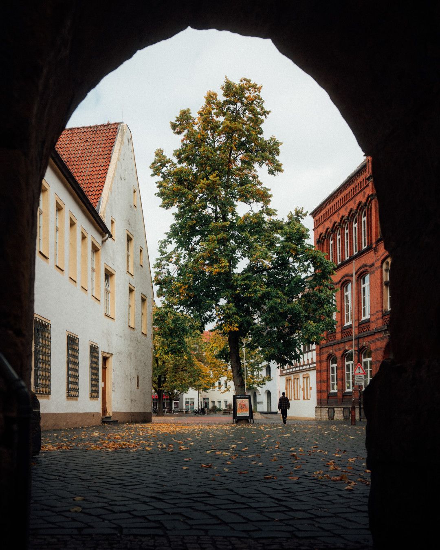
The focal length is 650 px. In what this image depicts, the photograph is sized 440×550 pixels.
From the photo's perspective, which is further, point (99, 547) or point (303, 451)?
point (303, 451)

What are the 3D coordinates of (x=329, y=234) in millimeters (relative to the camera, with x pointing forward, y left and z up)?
(44281, -7465, 2784)

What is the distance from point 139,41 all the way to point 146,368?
94.3 ft

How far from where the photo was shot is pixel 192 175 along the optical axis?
30.5 m

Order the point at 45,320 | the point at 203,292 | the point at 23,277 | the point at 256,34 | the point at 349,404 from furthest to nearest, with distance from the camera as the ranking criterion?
1. the point at 349,404
2. the point at 203,292
3. the point at 45,320
4. the point at 256,34
5. the point at 23,277

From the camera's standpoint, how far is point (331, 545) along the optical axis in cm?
428

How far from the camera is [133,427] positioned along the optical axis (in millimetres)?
22344

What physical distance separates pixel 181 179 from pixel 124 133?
3545 mm

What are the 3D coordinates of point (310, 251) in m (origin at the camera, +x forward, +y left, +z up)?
(29.34, -4.07, 1.06)

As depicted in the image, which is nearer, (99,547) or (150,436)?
(99,547)

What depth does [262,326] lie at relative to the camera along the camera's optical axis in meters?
29.3

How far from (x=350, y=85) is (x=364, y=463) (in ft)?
21.5

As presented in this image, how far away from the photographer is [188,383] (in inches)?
2259

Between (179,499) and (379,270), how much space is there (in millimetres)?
30813

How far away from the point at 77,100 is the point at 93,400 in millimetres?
19394

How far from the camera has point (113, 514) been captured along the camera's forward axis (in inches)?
210

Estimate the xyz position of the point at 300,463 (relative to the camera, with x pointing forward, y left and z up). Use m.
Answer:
(9.66, -1.20, -2.80)

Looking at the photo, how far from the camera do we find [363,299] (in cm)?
3822

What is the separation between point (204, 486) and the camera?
7.06 metres

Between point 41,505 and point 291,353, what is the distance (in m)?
24.5

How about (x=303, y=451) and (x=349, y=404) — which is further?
(x=349, y=404)

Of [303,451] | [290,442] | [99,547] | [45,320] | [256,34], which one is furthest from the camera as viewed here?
[45,320]

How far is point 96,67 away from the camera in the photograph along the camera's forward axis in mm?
4535
